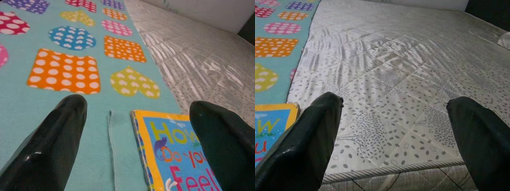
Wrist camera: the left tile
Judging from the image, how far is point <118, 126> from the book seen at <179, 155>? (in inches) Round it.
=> I'd say 4 in.
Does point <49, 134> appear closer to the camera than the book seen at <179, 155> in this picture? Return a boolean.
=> True
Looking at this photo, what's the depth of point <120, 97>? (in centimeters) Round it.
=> 35 cm, roughly.
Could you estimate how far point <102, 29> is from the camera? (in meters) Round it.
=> Depth: 0.58 m.
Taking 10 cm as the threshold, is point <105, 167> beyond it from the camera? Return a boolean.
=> True
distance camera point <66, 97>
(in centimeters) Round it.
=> The camera is 9 cm from point <66, 97>.
